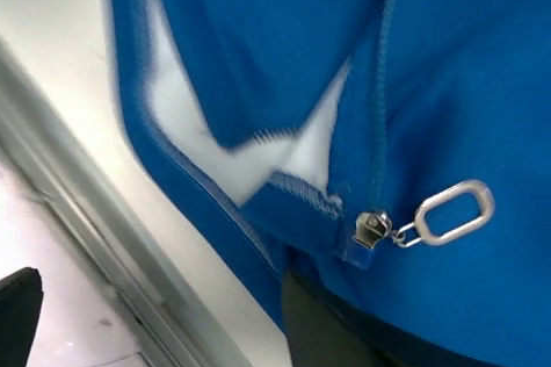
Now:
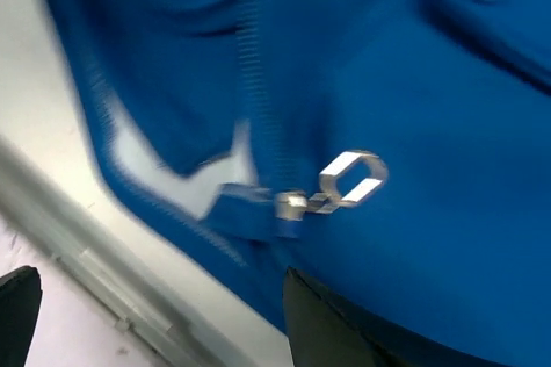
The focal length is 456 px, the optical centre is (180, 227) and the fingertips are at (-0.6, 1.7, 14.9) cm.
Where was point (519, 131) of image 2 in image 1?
out of view
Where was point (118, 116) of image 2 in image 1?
[163, 53]
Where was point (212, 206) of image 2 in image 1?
[254, 192]
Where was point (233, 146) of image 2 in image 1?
[303, 127]
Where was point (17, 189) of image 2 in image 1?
[12, 110]
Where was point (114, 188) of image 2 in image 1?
[135, 141]
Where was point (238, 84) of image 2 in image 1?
[344, 61]
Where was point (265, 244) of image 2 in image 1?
[310, 257]
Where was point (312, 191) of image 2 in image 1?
[398, 218]
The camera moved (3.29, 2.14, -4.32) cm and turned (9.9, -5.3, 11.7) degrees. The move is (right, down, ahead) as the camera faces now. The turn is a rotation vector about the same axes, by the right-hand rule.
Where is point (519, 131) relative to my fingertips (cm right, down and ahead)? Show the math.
Same point in image 1: out of view, so can't triangulate
Depth ≈ 16.2 cm
Right of the camera ≈ 12.3 cm
Down from the camera ≈ -3.5 cm
Offset = (right, down, depth) - fingertips = (12.3, -3.5, 16.2) - (-0.6, 1.7, 14.9) = (12.9, -5.2, 1.3) cm
If I closed now, would that point be between the fingertips? no
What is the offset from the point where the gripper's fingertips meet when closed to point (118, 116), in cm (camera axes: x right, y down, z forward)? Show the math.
Same point in image 1: (163, 53)
Lens distortion: small
Without the rotation = (163, 53) rotated by (-9.9, 5.3, -11.7) degrees = (179, 141)
Disparity in x = 179 - 118 = 61 px
Pixels from centre = 179 - 180 = -1 px
Depth = (focal length * move right - pixels from centre * move ahead) / disparity = (456 * 3.29 - (-1) * (-4.32)) / 61 = (1500.24 - 4.32) / 61 = 1495.92 / 61 = 24.5 cm
Right of the camera = (x - centre x) * depth / focal length = (118 - 180) * 24.5 / 456 = -3.3 cm
Down from the camera = (y - centre y) * depth / focal length = (116 - 227) * 24.5 / 456 = -6.0 cm
Offset = (right, down, depth) - fingertips = (-3.3, -6.0, 24.5) - (-0.6, 1.7, 14.9) = (-2.7, -7.7, 9.6) cm
If I closed now, would that point be between the fingertips? no
